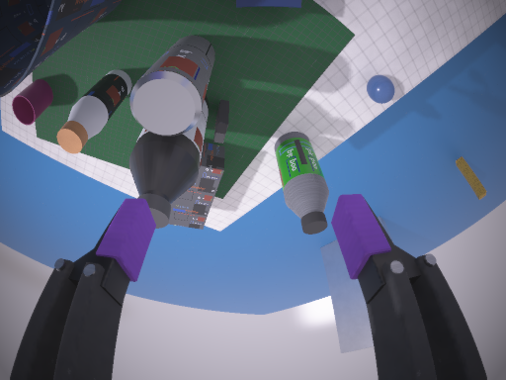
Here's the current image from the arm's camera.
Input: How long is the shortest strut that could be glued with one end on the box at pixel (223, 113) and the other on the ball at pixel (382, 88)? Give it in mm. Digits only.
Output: 184
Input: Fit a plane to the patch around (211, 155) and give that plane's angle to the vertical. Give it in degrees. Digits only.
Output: 0
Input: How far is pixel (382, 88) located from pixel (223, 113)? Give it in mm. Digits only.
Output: 202
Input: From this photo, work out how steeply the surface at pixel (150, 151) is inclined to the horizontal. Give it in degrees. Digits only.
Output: 59
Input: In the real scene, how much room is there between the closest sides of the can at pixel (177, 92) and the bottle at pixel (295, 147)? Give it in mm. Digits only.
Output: 144
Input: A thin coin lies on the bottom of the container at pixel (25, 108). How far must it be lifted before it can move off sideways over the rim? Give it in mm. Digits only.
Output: 42
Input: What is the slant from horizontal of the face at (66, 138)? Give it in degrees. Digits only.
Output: 0
